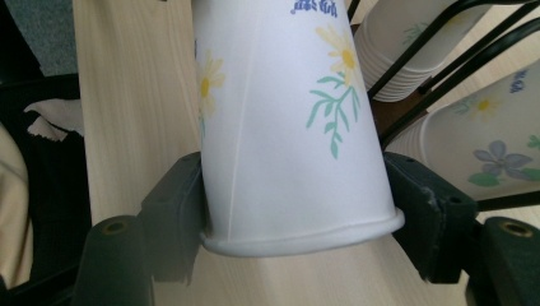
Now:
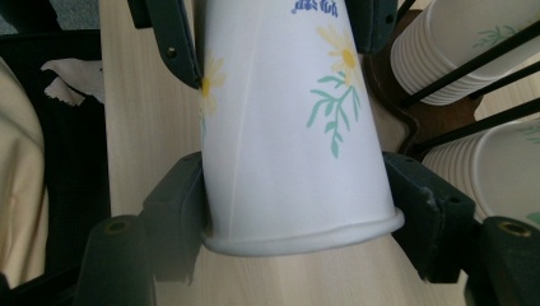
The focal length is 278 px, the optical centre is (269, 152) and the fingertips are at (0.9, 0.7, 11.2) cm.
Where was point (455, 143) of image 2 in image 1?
[405, 131]
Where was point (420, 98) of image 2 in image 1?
[372, 96]
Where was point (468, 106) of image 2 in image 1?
[418, 100]
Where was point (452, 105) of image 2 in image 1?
[405, 100]
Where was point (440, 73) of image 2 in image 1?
[383, 70]
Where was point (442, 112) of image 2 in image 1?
[396, 108]
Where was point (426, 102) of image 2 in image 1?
[378, 100]
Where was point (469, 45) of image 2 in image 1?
[400, 43]
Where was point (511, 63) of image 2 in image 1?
[440, 54]
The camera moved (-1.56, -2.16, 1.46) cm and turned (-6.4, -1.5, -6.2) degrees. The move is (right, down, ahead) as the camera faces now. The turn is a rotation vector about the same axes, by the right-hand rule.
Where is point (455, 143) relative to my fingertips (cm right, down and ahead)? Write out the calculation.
In image 1: (405, 131)
Lens distortion: small
Without the rotation = (405, 131) rotated by (6.4, 1.5, 6.2) degrees = (419, 115)
Disparity in x = 419 - 455 = -36 px
Pixels from centre = 419 - 269 = 150 px
Depth = (focal length * move right - pixels from centre * move ahead) / disparity = (278 * (-1.56) - 150 * 1.46) / (-36) = (-433.68 - 219) / (-36) = -652.68 / (-36) = 18.1 cm
Right of the camera = (x - centre x) * depth / focal length = (455 - 269) * 18.1 / 278 = 12.1 cm
Down from the camera = (y - centre y) * depth / focal length = (143 - 152) * 18.1 / 278 = -0.6 cm
Offset = (right, down, depth) - fingertips = (12.1, -0.6, 18.1) - (0.9, 0.7, 11.2) = (11.2, -1.3, 6.9) cm
Between the fingers? no
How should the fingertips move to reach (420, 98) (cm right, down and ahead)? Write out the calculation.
In image 1: (372, 96)
Lens distortion: small
Without the rotation = (372, 96) rotated by (6.4, 1.5, 6.2) degrees = (391, 75)
Disparity in x = 391 - 420 = -29 px
Pixels from centre = 391 - 269 = 122 px
Depth = (focal length * move right - pixels from centre * move ahead) / disparity = (278 * (-1.56) - 122 * 1.46) / (-29) = (-433.68 - 178.12) / (-29) = -611.8 / (-29) = 21.1 cm
Right of the camera = (x - centre x) * depth / focal length = (420 - 269) * 21.1 / 278 = 11.5 cm
Down from the camera = (y - centre y) * depth / focal length = (98 - 152) * 21.1 / 278 = -4.1 cm
Offset = (right, down, depth) - fingertips = (11.5, -4.1, 21.1) - (0.9, 0.7, 11.2) = (10.6, -4.8, 9.9) cm
Between the fingers? no
